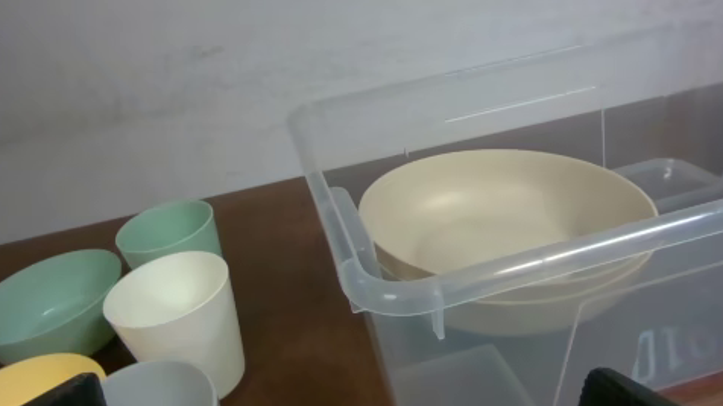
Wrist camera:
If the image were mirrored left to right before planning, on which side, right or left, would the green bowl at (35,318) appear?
right

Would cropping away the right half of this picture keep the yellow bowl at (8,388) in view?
yes

